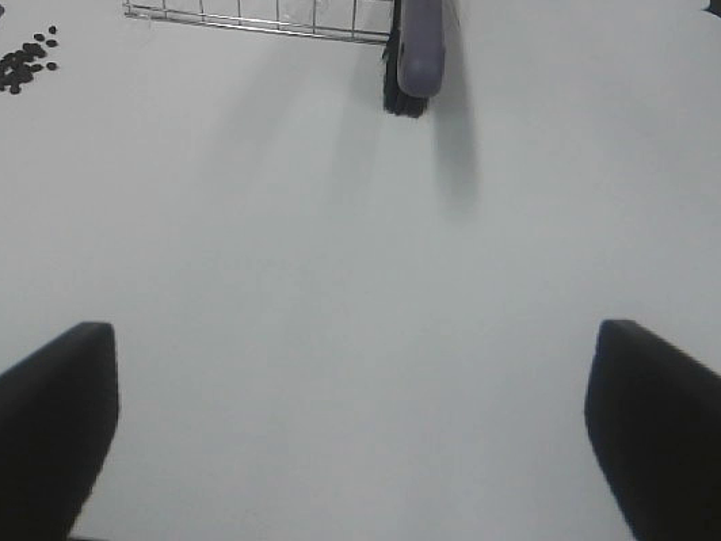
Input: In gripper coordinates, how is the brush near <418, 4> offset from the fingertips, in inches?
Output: 2.0 inches to the right, 1.1 inches up, 14.2 inches forward
